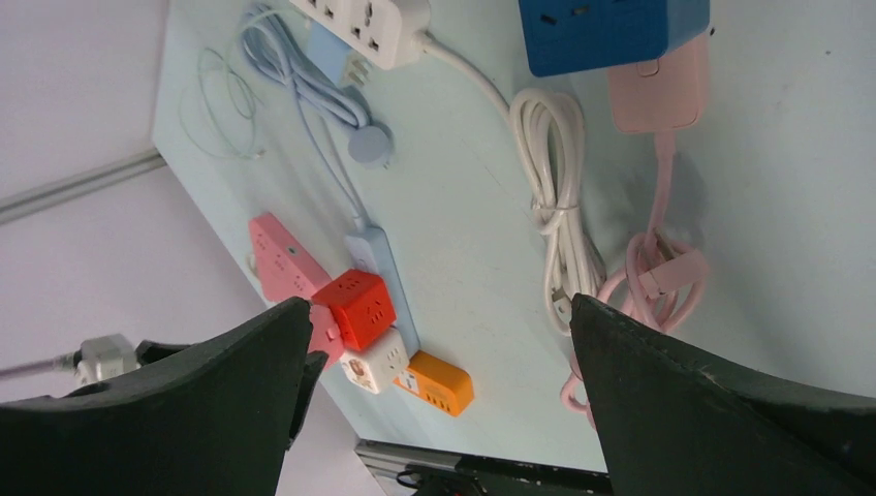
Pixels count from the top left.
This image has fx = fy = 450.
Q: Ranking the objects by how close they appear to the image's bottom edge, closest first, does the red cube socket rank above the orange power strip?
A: no
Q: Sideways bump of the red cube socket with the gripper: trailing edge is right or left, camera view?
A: right
